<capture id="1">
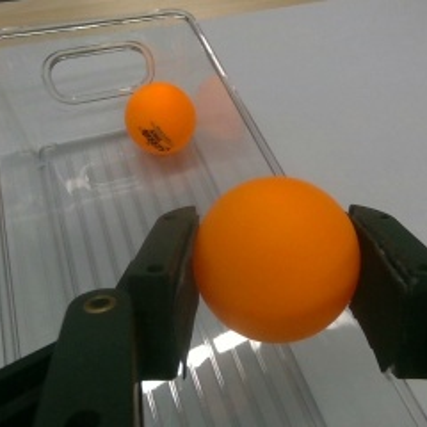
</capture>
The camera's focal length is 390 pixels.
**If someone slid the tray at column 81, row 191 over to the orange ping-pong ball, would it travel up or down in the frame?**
up

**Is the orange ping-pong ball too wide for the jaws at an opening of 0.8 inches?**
yes

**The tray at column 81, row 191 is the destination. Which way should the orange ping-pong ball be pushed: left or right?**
left

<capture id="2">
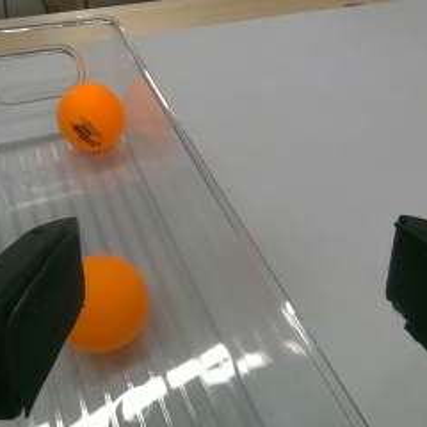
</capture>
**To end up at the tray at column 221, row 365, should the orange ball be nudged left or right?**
right

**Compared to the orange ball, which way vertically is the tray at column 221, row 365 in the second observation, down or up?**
down

